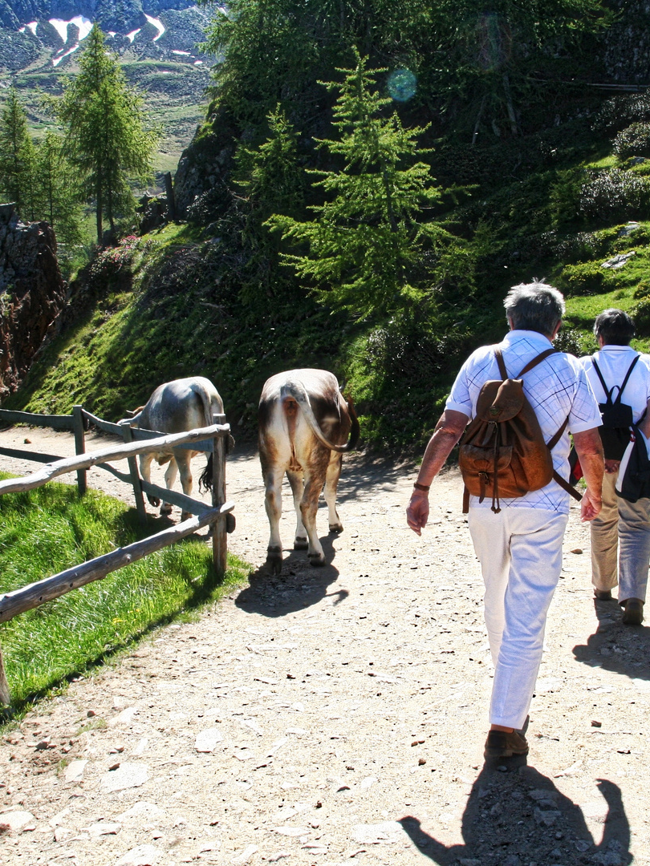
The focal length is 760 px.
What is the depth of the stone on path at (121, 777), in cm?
413.3
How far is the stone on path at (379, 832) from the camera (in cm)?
351.8
